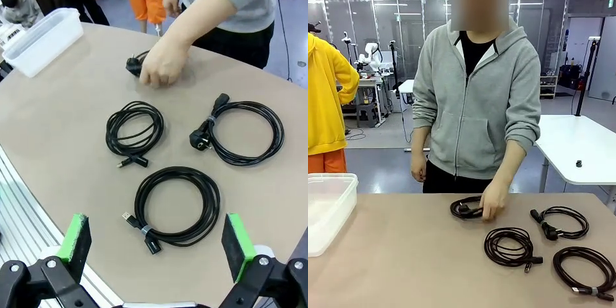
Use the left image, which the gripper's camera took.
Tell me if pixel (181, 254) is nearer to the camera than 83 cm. Yep
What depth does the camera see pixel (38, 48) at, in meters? Depth: 0.75 m.
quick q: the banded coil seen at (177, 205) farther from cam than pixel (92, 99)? Nope
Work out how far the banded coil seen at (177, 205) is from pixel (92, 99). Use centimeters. 39 cm or so.
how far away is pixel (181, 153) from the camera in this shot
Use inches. 19 in from the camera.
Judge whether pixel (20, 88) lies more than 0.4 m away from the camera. Yep
